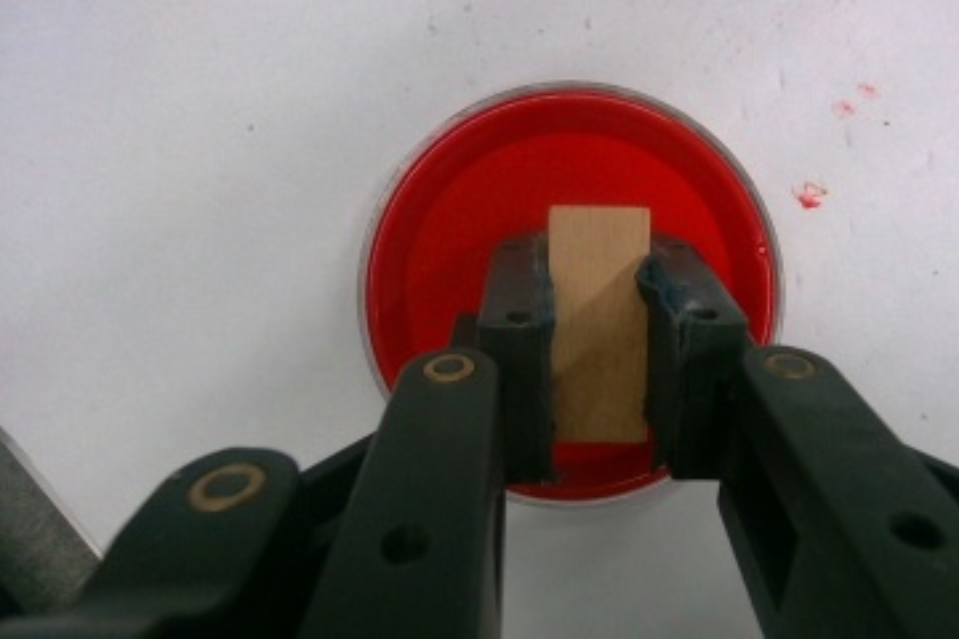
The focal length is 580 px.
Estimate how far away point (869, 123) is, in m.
0.12
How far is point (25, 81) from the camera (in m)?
0.12
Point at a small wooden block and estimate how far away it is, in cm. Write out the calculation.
Position in the image: (595, 232)
Edges: (599, 209), (599, 440)
Size in pixels = 440 - 209 = 231 px
Physical size: about 4.0 cm
Depth = focal length * physical size / size in pixels = 580 * 4.0 / 231 = 10.0 cm
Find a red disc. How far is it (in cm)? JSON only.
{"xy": [558, 145], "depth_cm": 10.7}
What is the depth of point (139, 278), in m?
0.12
